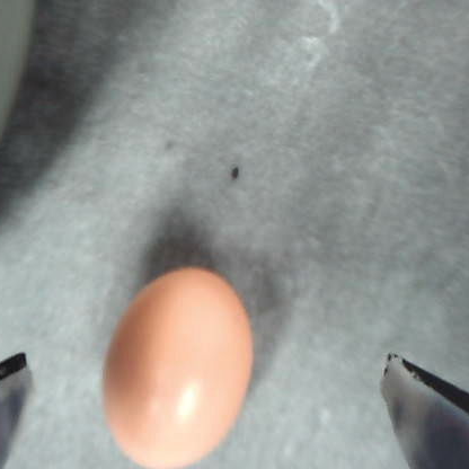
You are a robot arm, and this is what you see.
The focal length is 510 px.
Q: What's the actual width across the egg?
(A) 25.2 centimeters (B) 13.8 centimeters (C) 4.2 centimeters (D) 7.6 centimeters
A: (C) 4.2 centimeters
Q: Please estimate the real-world length of the egg, taking its longest visible dimension.
(A) 6.0 centimeters (B) 3.2 centimeters
A: (A) 6.0 centimeters
